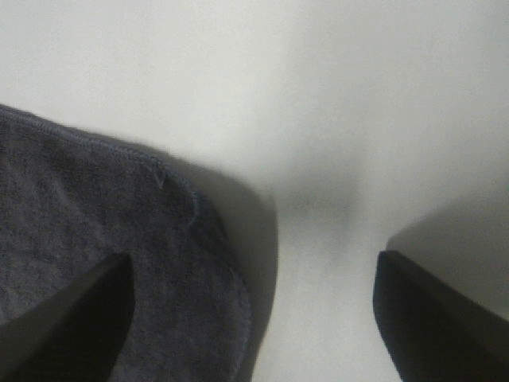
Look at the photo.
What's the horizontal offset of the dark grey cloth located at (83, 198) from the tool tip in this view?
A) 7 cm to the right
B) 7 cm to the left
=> B
